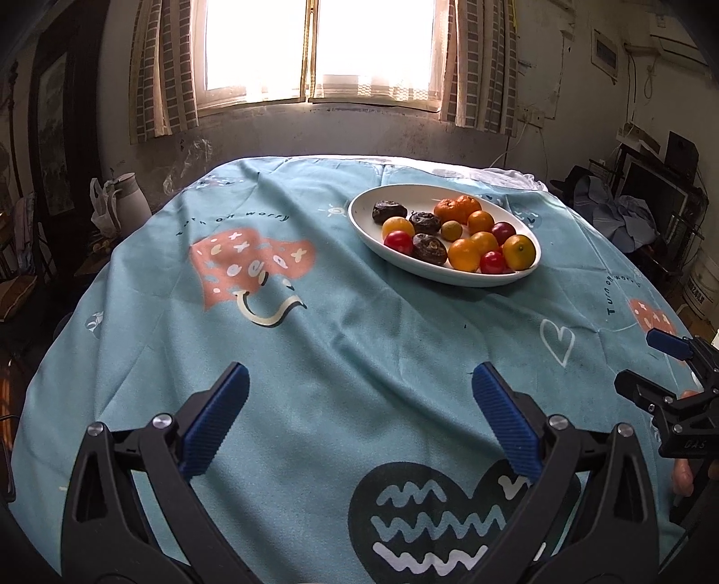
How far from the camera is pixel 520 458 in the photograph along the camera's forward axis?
0.064 m

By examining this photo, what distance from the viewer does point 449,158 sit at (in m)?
1.111

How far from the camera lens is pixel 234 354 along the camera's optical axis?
194 mm

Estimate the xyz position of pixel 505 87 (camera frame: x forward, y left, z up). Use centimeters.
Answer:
(76.0, -56.9, 77.3)

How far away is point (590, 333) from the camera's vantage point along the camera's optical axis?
0.719 feet

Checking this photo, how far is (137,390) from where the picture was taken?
153 millimetres

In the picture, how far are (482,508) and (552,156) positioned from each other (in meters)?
1.550

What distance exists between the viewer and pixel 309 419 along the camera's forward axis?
6.38 inches

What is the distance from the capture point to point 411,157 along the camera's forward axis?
1.106 meters

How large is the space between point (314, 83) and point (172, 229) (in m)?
0.872

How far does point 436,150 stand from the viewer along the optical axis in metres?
1.085

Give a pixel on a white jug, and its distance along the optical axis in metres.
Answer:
(133, 202), 0.653 metres

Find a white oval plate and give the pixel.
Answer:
(364, 225)

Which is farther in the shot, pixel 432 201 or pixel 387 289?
pixel 432 201

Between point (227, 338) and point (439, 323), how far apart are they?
18.1 centimetres

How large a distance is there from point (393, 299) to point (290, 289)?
0.307 ft

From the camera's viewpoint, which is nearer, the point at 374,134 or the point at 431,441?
the point at 431,441

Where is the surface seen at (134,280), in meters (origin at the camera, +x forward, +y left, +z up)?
(0.234, 0.253, 0.005)

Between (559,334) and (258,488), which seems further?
(559,334)
